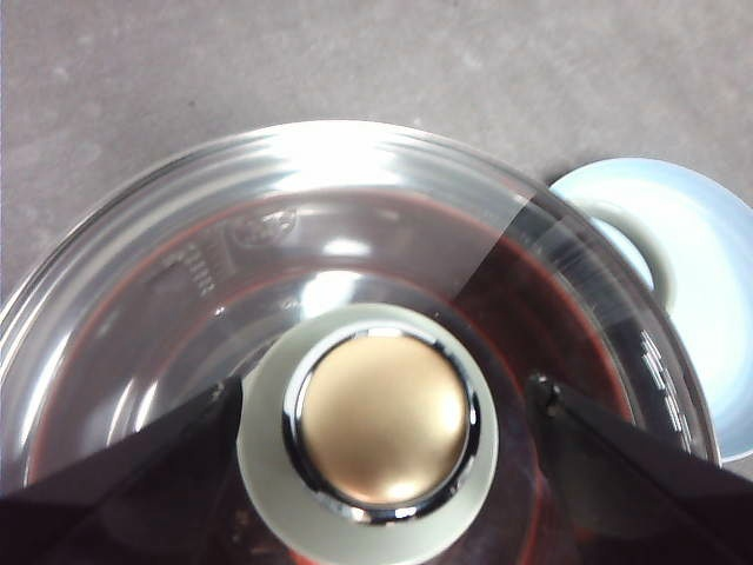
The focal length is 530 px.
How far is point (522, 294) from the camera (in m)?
0.225
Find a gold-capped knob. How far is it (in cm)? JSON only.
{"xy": [385, 400], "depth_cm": 12.8}
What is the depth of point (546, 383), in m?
0.123
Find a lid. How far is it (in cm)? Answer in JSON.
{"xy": [284, 256], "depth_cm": 22.7}
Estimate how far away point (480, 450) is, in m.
0.146
